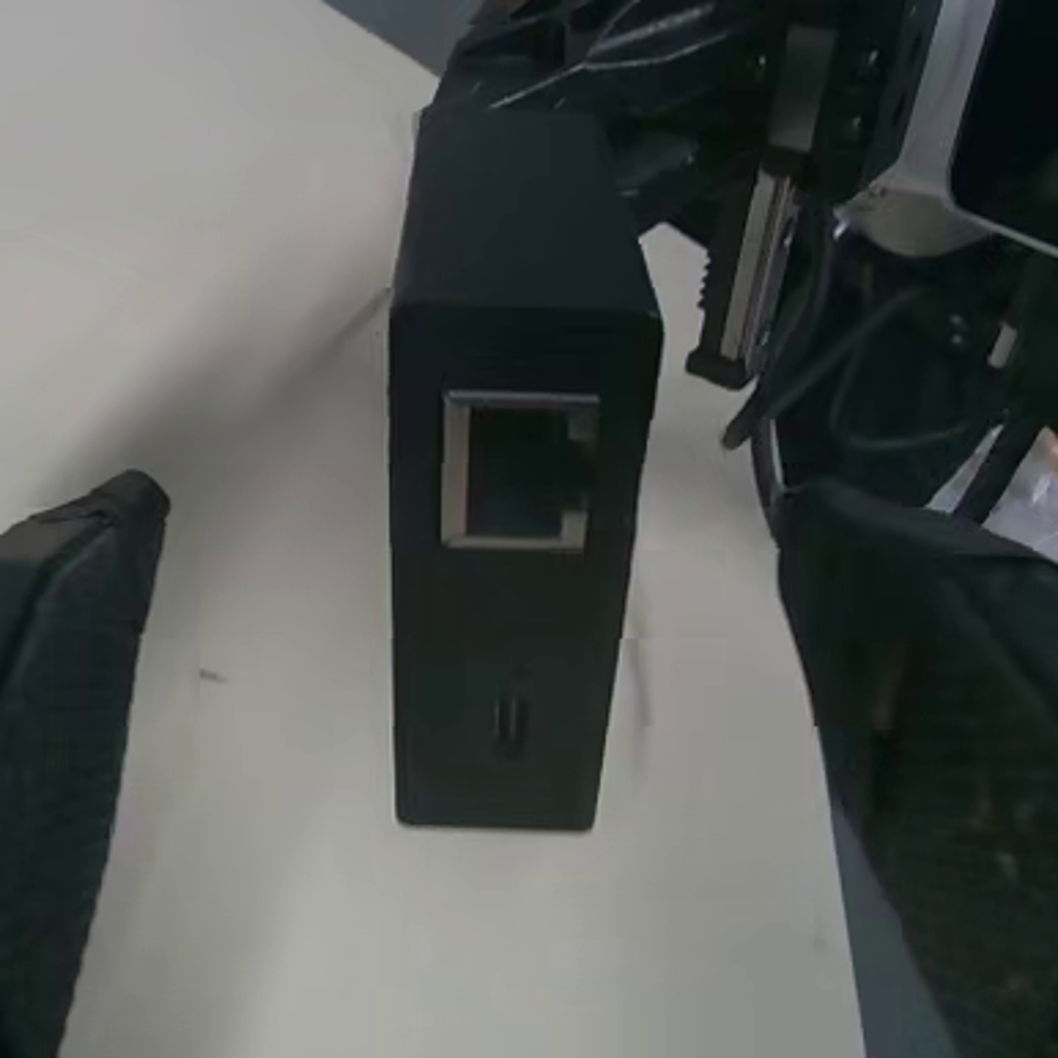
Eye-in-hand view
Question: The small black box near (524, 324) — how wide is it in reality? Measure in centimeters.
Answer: About 1.9 centimeters.

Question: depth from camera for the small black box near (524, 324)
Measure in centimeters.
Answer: About 8.0 centimeters.

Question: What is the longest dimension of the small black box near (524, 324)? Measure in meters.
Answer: About 0.066 meters.

